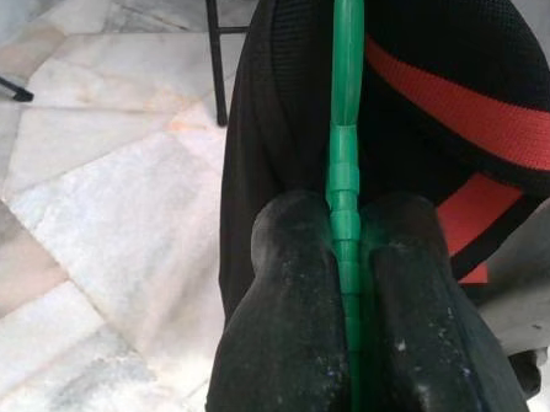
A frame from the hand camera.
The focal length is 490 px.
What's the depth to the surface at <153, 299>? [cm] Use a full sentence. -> In camera coordinates, the surface at <153, 299> has a depth of 81.9 cm.
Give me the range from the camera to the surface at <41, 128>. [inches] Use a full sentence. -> Measured from the camera, the surface at <41, 128> is 40.2 in away.
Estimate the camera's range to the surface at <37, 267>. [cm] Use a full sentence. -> The surface at <37, 267> appears at a camera distance of 85.8 cm.
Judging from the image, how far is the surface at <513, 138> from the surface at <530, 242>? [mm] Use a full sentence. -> The distance of the surface at <513, 138> from the surface at <530, 242> is about 197 mm.
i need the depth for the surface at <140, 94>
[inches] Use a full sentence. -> The estimated depth of the surface at <140, 94> from the camera is 41.5 in.
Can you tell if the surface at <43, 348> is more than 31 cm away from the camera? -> Yes
